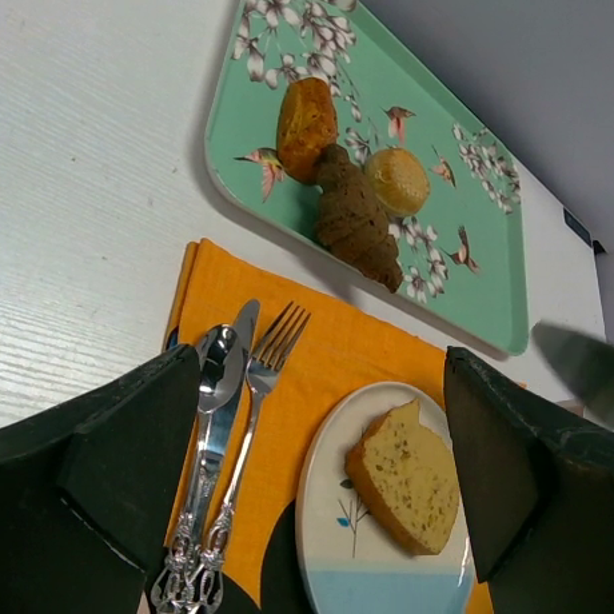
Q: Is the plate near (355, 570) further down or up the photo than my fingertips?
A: Down
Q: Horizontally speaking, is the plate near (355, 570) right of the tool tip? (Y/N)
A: Y
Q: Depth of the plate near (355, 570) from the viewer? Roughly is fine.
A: Roughly 37 cm
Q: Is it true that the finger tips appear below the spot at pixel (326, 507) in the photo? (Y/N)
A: N
